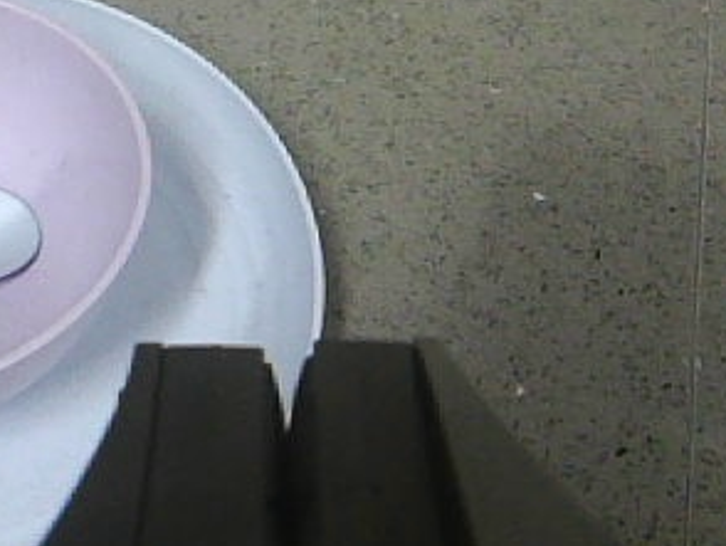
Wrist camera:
**What's the distance from my viewpoint to the spot at (616,45)?**
approximately 46.7 centimeters

**What is the Euclidean distance between the spot at (616,45) and the spot at (248,327)?**
approximately 20.2 centimeters

**What is the Euclidean distance between the spot at (561,297) and the spot at (507,233)?**
approximately 2.7 centimeters

**Is the camera closer to the spot at (406,310) than to the spot at (709,33)? Yes or no?**
yes

**Of the spot at (248,327) and the spot at (319,40), is the latter farther from the camera? Yes or no?**
yes

**how far away is the spot at (709,33) from the spot at (406,310)**
approximately 19.1 centimeters

**Quick one: depth of the spot at (507,233)?**
approximately 40.2 centimeters

